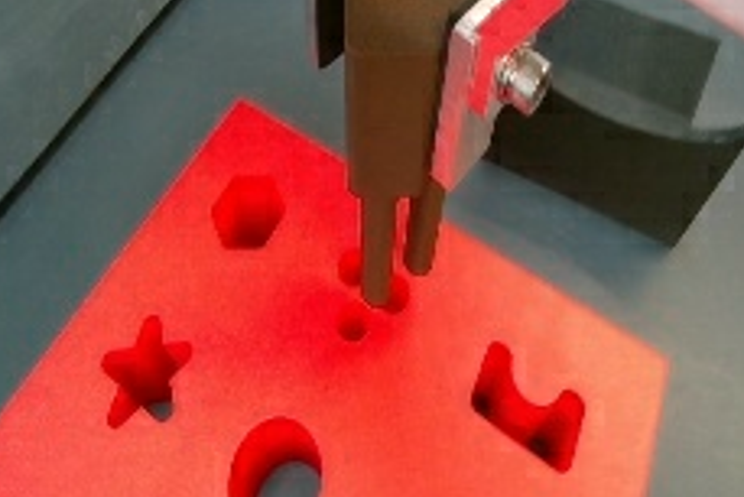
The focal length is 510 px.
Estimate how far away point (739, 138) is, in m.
0.235
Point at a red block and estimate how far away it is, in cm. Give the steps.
Location: (482, 440)
Endpoints: (47, 355), (657, 355)
Apparent size = 657 - 47 = 610 px
Actual size ≈ 25.8 cm
Distance from the camera = focal length · actual size / apparent size = 510 · 25.8 / 610 = 21.6 cm
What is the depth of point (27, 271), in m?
0.290
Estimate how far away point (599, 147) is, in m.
0.276
